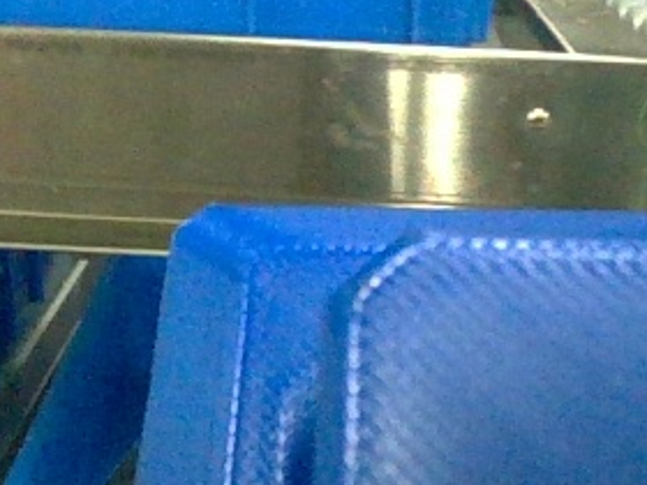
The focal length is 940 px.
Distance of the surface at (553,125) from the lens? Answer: around 36.9 cm
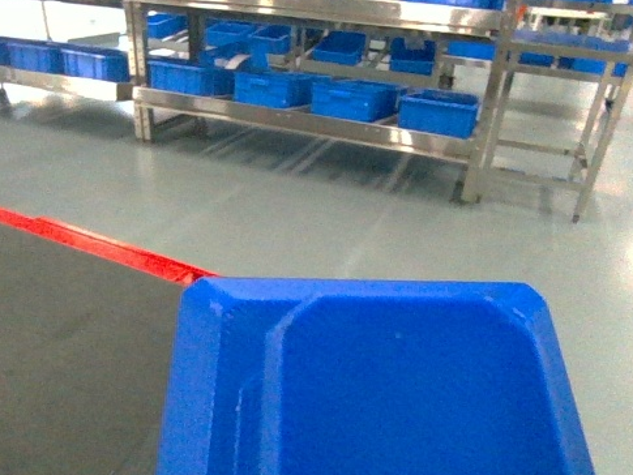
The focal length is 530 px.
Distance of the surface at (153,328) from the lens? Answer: around 44.3 cm
